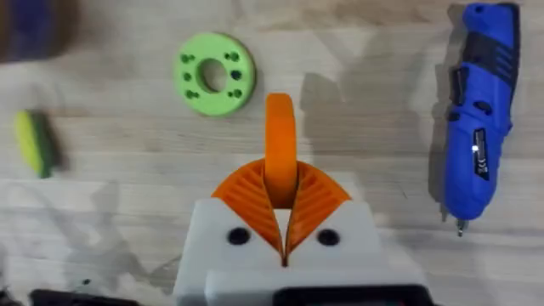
[INFO] distance from camera to the vegetable @ (35, 142): 404 mm
[INFO] object length the vegetable @ (35, 142): 92 mm
